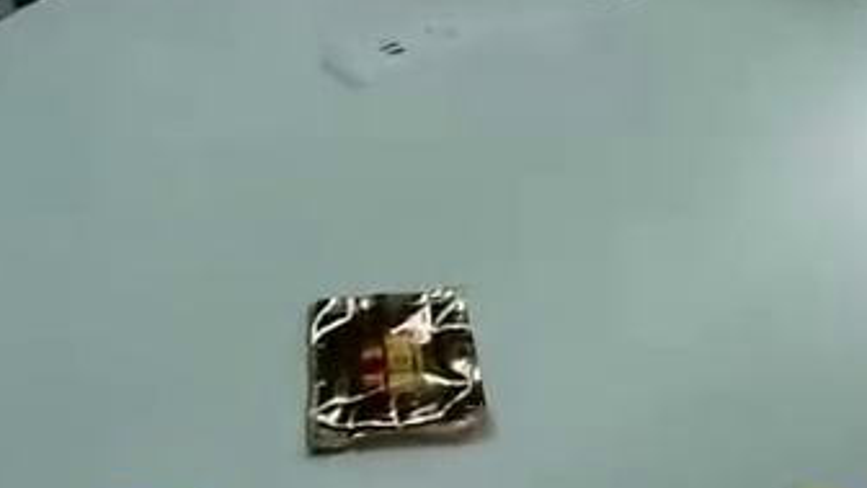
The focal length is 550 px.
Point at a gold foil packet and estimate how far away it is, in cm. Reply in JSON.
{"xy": [393, 357], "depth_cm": 19.6}
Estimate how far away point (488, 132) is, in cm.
29.0
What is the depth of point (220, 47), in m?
0.363
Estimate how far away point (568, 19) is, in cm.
39.6
